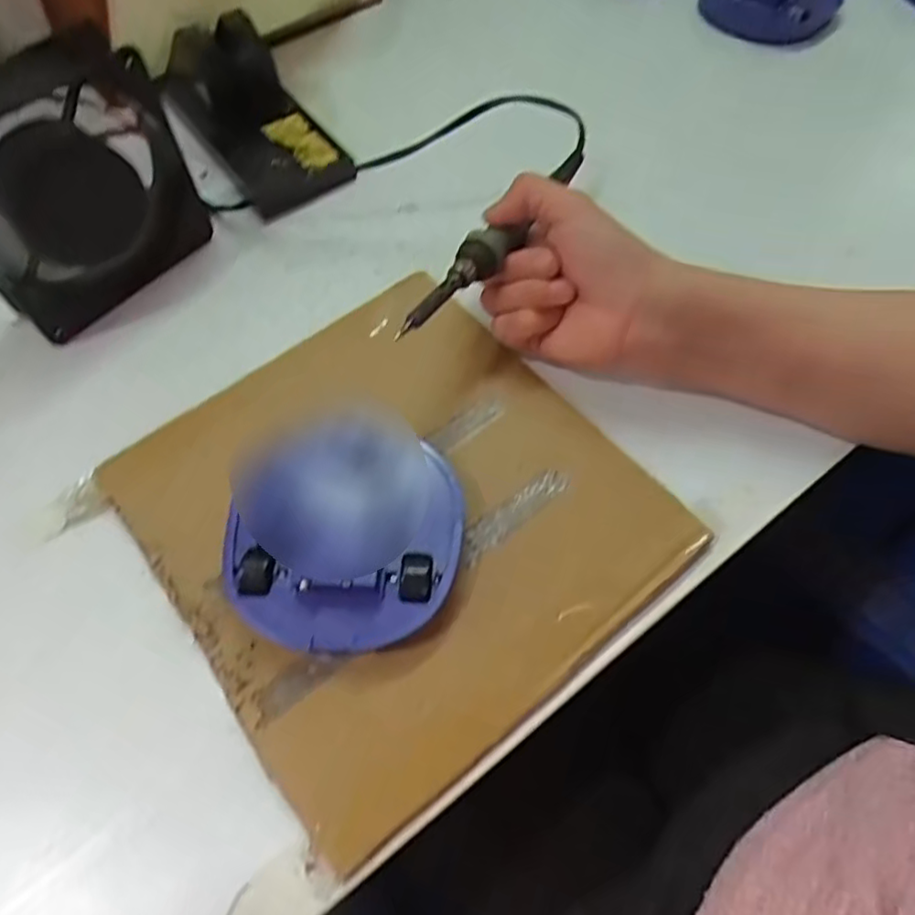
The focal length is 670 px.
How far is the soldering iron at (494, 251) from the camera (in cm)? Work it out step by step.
Opposite edges: (576, 149), (409, 332)
Real size parallel to the image plane ≈ 13.6 cm
Size in the image = √((576 − 409)² + (332 − 149)²) = 248 px
Depth = focal length × real size ÷ size in the image = 670 × 13.6 ÷ 248 = 36.7 cm
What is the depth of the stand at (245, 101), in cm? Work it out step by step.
Opposite edges: (182, 27), (310, 200)
Real size parallel to the image plane ≈ 14.2 cm
Size in the image = √((310 − 182)² + (200 − 27)²) = 215 px
Depth = focal length × real size ÷ size in the image = 670 × 14.2 ÷ 215 = 44.3 cm
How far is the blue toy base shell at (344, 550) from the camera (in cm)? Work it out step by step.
Opposite edges: (225, 534), (464, 534)
Real size parallel to the image plane ≈ 11.2 cm
Size in the image = 464 − 225 = 239 px
Depth = focal length × real size ÷ size in the image = 670 × 11.2 ÷ 239 = 31.4 cm
